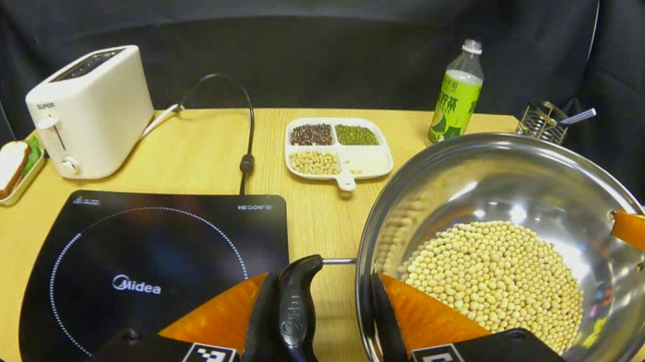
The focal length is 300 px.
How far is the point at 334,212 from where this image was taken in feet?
1.116

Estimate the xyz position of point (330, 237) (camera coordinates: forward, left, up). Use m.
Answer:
(0.312, -0.009, -0.069)

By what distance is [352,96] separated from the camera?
625 mm

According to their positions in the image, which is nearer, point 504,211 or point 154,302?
point 154,302

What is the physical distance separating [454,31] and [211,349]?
69.5 centimetres

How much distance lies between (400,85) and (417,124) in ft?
0.511

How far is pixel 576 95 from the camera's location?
0.620m

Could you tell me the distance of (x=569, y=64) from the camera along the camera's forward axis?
1.818 feet

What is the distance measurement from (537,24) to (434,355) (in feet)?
2.698

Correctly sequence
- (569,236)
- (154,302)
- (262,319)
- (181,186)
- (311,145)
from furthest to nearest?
(311,145) → (181,186) → (569,236) → (154,302) → (262,319)

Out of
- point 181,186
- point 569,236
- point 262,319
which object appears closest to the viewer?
point 262,319

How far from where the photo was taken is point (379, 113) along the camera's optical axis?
52.9 cm

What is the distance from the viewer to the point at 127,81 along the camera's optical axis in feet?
1.182

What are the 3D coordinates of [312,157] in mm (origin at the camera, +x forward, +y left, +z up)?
(398, 14, 35)

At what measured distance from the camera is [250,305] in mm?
118

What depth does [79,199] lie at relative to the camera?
248 mm

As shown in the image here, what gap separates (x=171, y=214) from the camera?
25.8 centimetres

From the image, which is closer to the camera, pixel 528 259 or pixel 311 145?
pixel 528 259

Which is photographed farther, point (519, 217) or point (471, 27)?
point (471, 27)

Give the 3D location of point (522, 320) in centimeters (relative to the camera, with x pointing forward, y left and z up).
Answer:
(16.9, -15.5, -13.2)

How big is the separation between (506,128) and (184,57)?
69.6cm

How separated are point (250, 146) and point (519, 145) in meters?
0.352

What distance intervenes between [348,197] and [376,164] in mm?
74
